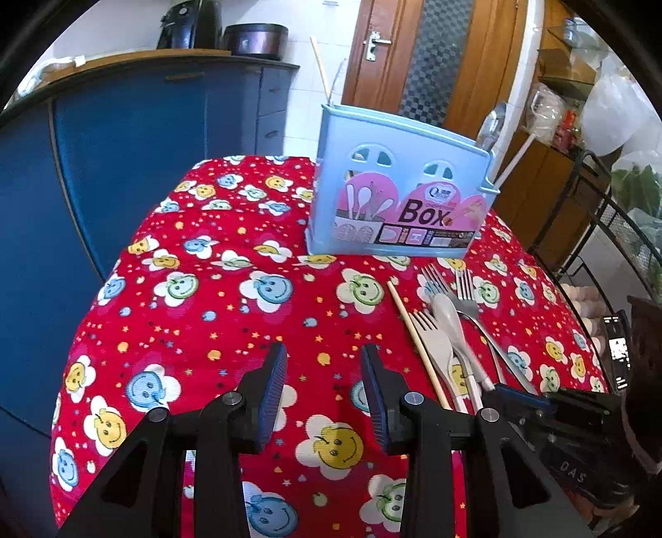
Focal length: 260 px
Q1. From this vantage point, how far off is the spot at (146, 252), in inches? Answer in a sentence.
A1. The depth of the spot at (146, 252) is 8.4 in.

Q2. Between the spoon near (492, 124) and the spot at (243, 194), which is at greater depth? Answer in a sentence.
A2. Of the spoon near (492, 124) and the spot at (243, 194), the one farther from the camera is the spot at (243, 194).

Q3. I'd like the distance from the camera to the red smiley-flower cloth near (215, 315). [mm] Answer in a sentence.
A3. The estimated depth of the red smiley-flower cloth near (215, 315) from the camera is 171 mm.

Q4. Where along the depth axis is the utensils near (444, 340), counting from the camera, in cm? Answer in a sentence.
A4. The estimated depth of the utensils near (444, 340) from the camera is 18.1 cm.

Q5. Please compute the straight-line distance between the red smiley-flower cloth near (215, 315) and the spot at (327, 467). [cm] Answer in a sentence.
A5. A string stretched from the red smiley-flower cloth near (215, 315) to the spot at (327, 467) would measure 12.5 cm.

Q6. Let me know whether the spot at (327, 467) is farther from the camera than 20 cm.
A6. no

